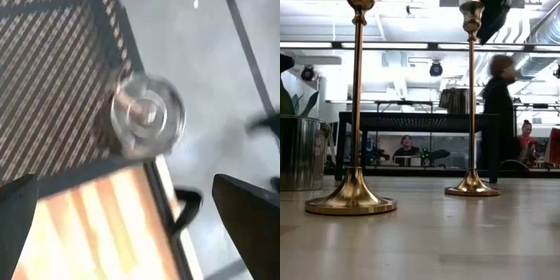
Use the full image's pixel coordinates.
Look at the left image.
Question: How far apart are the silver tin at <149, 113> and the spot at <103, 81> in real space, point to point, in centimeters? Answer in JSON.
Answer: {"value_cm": 11.3}

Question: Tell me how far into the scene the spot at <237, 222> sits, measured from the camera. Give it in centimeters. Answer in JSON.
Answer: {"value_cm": 9.6}

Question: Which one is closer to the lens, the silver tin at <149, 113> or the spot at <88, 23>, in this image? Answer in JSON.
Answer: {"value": "silver tin at <149, 113>"}

